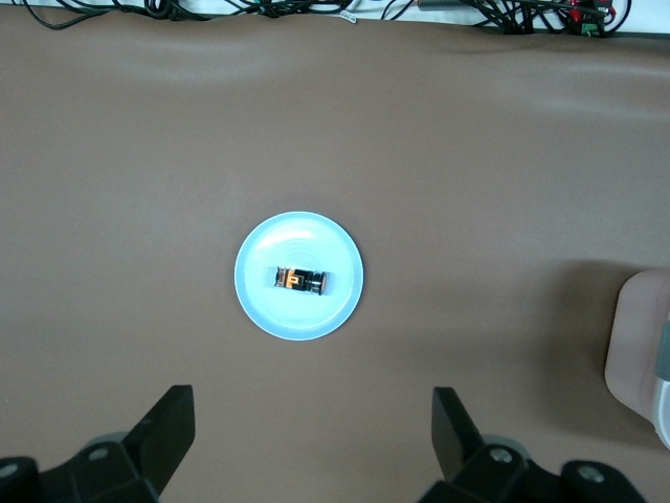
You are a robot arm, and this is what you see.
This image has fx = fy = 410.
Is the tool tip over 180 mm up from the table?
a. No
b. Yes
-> b
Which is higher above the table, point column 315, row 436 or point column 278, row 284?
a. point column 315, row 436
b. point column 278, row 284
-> b
